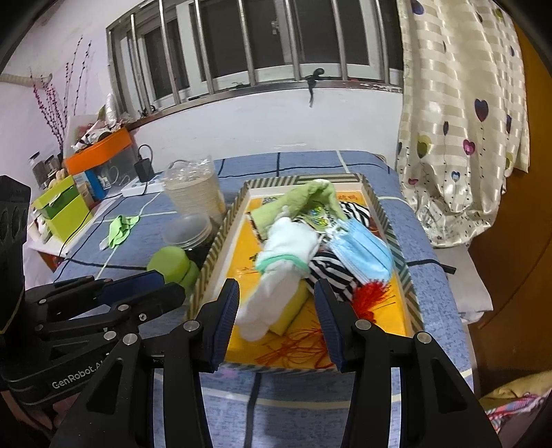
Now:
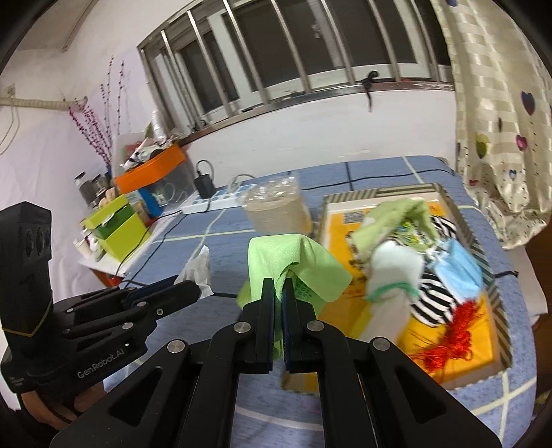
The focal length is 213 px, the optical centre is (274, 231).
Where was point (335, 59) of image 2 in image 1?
[287, 55]
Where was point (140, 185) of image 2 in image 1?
[87, 167]
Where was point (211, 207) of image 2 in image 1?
[147, 191]
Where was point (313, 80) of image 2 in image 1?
[259, 74]
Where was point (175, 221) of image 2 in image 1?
[114, 204]
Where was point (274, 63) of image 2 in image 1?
[227, 55]
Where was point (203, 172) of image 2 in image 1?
[143, 156]
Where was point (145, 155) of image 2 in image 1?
[94, 138]
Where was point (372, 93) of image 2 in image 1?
[314, 89]
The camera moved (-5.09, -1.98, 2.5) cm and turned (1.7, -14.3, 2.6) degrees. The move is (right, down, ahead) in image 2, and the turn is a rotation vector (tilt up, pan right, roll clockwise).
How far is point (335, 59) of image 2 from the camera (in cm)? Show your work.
In image 1: (287, 55)
Lens distortion: too large to triangulate
Depth by eye ~ 50.1 cm
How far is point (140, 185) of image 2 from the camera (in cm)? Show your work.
In image 1: (87, 167)
Lens distortion: too large to triangulate
Depth by eye ~ 64.7 cm
